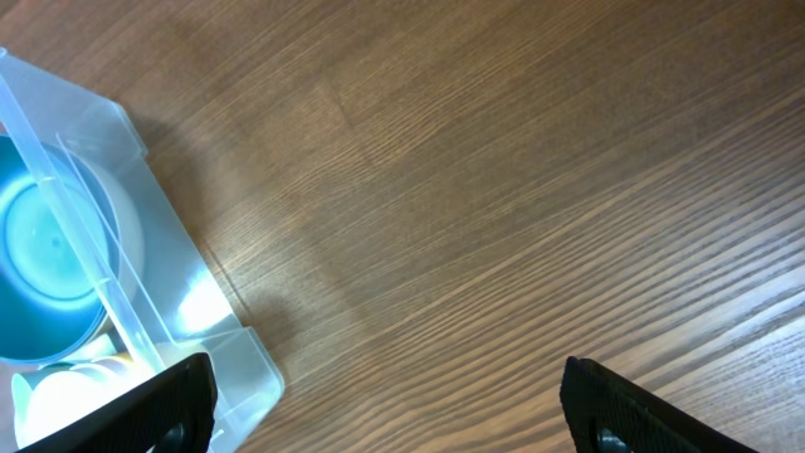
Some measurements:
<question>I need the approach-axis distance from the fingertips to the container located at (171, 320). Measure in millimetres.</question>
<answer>166</answer>
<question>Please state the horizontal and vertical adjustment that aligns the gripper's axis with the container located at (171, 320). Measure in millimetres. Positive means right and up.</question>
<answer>[-166, -113]</answer>
